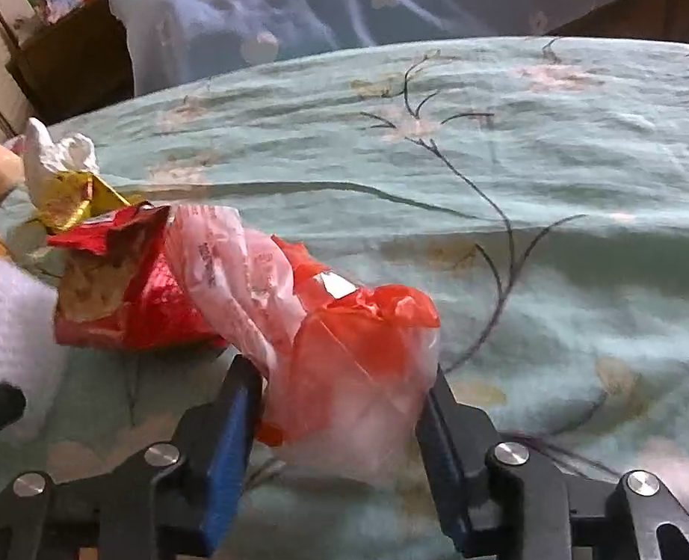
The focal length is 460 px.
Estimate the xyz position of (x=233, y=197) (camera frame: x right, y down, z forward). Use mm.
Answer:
(-58, -42, 233)

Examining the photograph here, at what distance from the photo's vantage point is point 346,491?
0.418ft

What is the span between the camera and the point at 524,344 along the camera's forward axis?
13.8 cm

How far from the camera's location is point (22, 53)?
149.8 cm

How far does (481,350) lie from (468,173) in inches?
3.35

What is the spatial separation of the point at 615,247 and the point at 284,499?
140 millimetres

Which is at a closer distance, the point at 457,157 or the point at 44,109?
the point at 457,157

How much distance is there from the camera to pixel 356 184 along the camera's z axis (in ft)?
0.69

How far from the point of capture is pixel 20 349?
0.537 ft

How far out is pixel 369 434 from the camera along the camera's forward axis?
0.325 feet

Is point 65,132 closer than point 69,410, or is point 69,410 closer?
point 69,410

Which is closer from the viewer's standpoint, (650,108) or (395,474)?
(395,474)

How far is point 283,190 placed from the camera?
0.733ft

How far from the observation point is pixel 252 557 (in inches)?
4.76

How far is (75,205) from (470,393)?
21.3 centimetres

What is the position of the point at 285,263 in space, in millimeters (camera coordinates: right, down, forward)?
(-16, -4, 126)

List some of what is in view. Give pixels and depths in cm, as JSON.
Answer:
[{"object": "counter", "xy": [620, 214], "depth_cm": 15.0}, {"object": "crumpled red plastic bag", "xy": [321, 335], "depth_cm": 10.2}]

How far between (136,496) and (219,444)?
0.02 meters
